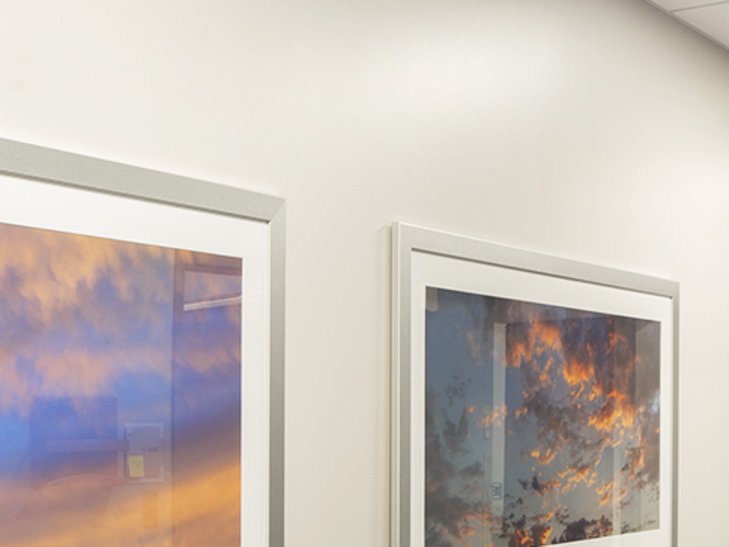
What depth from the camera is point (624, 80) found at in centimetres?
320

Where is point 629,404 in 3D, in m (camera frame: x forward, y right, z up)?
(3.07, 0.61, -0.32)

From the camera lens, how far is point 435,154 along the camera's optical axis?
2470mm

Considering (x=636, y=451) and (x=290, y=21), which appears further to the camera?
(x=636, y=451)

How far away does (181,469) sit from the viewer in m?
1.74

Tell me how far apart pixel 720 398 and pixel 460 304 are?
1.42 metres

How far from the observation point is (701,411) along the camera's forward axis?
11.5 ft

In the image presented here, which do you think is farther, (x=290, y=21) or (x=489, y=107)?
(x=489, y=107)

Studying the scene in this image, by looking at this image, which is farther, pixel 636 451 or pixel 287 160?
pixel 636 451

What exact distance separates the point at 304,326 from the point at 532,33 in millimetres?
1057

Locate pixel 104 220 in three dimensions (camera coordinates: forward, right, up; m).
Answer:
(1.66, -0.35, 0.07)

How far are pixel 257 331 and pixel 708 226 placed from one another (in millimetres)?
2012

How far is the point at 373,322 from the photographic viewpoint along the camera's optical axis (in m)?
2.24

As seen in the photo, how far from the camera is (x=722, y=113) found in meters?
3.73

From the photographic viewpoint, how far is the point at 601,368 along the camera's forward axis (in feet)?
9.69

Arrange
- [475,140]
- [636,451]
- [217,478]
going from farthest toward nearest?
[636,451] > [475,140] > [217,478]

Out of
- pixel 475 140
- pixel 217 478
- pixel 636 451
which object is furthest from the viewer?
pixel 636 451

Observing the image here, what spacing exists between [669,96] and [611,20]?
37 cm

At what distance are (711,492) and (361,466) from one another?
1.68 metres

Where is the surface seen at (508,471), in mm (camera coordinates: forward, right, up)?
(2584, 286, -404)

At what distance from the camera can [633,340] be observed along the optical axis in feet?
10.2

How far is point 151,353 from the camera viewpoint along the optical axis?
1704 millimetres

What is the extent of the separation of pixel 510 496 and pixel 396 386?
1.54 ft
